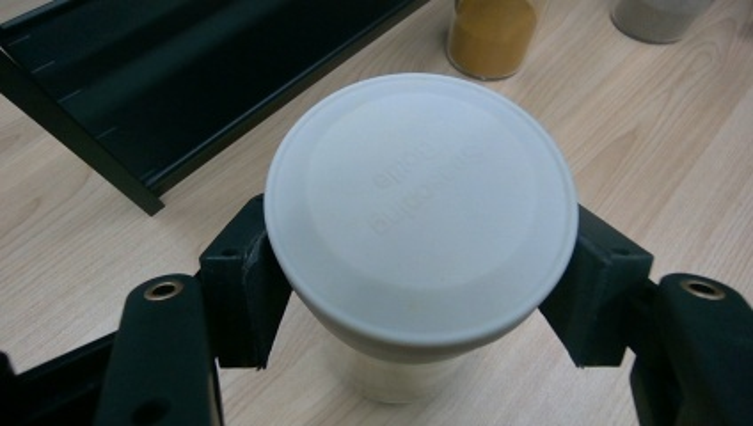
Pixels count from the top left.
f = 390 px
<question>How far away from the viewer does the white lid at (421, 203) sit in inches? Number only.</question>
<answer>3.2</answer>
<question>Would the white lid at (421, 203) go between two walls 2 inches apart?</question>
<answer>nope</answer>
